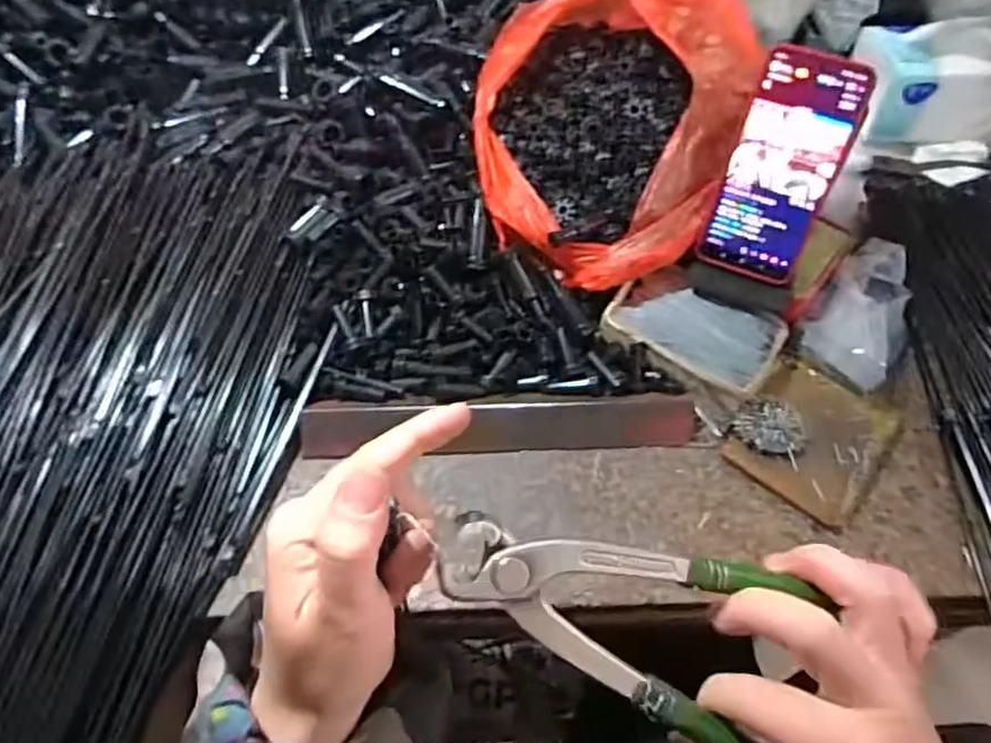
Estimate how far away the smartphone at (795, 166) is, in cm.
52.2
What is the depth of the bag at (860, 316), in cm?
58.0
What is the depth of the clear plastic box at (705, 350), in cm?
56.3
